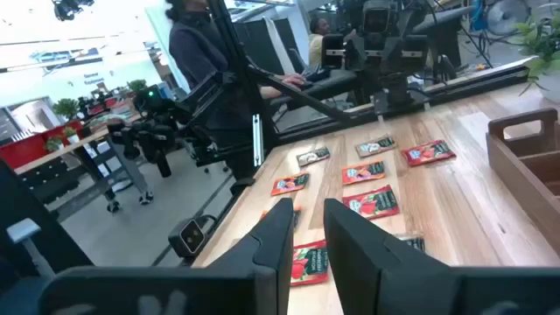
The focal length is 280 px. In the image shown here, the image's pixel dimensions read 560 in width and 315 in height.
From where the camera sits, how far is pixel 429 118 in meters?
0.619

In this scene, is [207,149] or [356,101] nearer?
[207,149]

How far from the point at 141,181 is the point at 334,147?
345.5cm

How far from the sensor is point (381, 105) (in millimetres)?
712

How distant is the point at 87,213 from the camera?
400.6 cm

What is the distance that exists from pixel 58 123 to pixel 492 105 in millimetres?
3576

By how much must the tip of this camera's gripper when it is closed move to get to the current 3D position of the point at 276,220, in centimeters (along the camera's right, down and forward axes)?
(-1.2, 0.0, -2.4)

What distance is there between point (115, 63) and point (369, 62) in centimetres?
457.4

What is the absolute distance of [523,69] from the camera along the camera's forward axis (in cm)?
64.0

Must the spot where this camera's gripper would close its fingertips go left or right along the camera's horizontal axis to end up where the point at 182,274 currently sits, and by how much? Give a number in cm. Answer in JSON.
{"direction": "left", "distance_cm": 2.3}

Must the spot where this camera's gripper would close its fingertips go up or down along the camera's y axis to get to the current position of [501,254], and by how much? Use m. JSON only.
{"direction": "down", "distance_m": 0.073}

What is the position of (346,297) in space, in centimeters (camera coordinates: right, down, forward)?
(1.9, 4.0, 8.2)

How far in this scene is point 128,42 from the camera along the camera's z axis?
4131 mm

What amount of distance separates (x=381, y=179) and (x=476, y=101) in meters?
0.336

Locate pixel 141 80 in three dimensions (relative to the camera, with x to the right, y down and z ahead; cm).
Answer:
(-209.7, -119.2, 424.7)

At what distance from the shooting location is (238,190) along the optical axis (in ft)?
2.140

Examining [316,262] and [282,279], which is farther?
[316,262]

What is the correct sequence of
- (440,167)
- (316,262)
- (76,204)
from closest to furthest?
1. (316,262)
2. (440,167)
3. (76,204)

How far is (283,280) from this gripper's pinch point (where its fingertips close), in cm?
4.0

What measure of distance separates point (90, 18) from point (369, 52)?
4.739 meters

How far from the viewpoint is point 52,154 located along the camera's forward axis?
2.562m

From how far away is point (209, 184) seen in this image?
130.00 inches

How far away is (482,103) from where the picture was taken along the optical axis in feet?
1.927

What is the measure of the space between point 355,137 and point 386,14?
0.269 metres

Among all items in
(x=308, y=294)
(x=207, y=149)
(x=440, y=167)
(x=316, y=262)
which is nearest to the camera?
(x=308, y=294)

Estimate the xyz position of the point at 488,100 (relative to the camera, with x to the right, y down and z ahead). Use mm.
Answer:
(437, -125, 594)

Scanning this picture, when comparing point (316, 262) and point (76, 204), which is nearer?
point (316, 262)
